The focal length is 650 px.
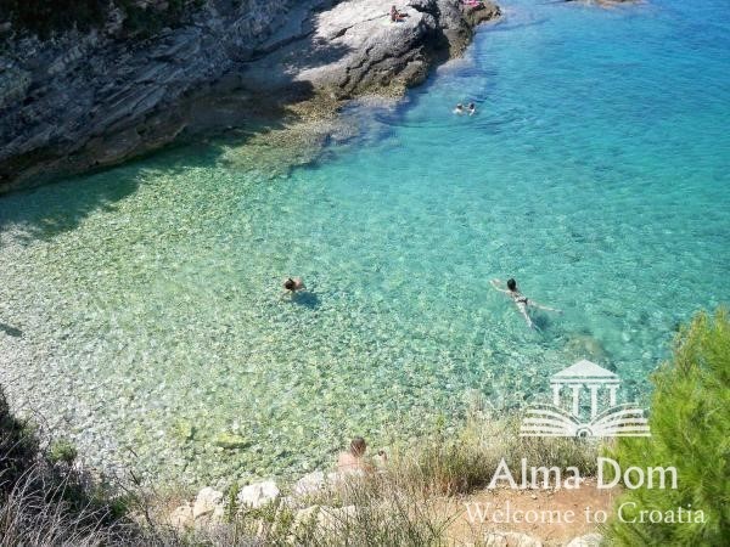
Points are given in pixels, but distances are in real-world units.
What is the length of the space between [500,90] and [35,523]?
25095 millimetres

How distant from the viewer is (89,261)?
16.0 metres

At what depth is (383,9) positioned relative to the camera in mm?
30031

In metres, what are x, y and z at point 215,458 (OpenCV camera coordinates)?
(-2.54, 3.17, 11.04)

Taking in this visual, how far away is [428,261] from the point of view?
54.1 feet

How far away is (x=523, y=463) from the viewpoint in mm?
8938

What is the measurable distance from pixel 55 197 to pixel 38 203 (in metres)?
0.54

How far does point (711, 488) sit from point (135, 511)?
6169 millimetres

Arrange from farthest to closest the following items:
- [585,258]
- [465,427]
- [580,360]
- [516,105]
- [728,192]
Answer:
[516,105], [728,192], [585,258], [580,360], [465,427]

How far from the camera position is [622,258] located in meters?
16.7

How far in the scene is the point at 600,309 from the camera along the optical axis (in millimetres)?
14703

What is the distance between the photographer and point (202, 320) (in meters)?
14.2

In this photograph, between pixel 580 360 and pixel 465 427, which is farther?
pixel 580 360

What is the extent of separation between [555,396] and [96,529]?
8.44 metres

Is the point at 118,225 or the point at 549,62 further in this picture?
the point at 549,62

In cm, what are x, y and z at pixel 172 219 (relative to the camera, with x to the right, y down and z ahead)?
(-532, -149, 1784)

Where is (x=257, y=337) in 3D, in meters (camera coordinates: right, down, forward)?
(-2.30, 1.36, 13.79)

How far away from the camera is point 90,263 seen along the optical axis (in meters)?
15.9

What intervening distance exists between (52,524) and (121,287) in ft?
32.6

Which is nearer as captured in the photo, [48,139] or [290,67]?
[48,139]

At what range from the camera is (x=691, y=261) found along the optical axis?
54.1ft

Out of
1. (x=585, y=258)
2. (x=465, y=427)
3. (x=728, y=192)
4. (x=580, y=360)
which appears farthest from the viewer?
(x=728, y=192)

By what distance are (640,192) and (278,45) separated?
17.4m
